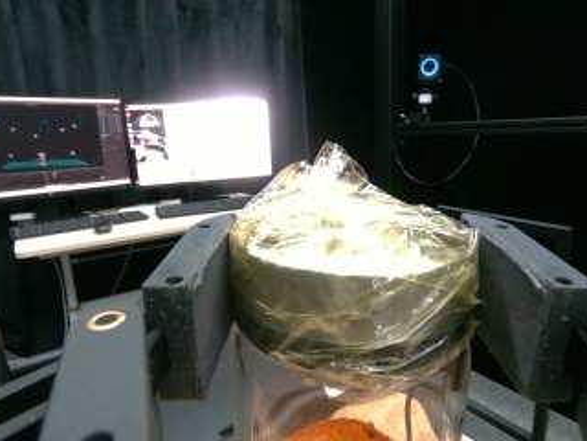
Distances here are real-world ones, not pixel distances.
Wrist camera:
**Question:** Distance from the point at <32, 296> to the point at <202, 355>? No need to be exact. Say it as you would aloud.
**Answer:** seventy inches

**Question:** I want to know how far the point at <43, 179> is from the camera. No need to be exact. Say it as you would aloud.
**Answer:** fifty-seven inches

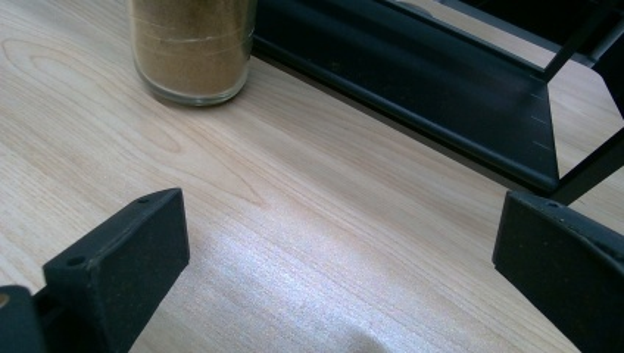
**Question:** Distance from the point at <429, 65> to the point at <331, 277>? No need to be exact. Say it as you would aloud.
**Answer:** ten inches

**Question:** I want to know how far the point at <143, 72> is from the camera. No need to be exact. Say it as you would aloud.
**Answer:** eight inches

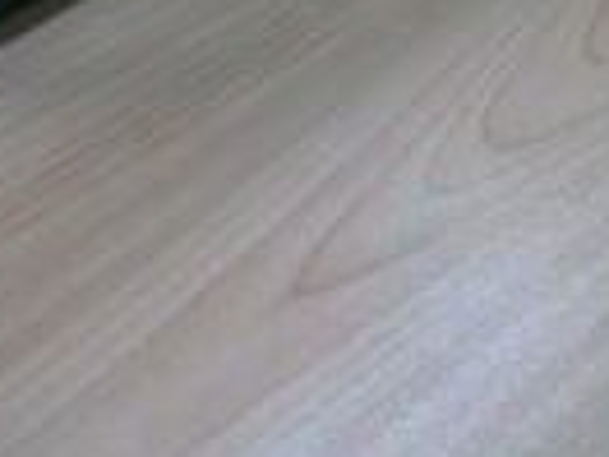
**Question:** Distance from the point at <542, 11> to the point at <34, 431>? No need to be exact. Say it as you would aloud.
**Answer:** four inches

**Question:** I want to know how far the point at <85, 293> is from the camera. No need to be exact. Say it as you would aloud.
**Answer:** five inches

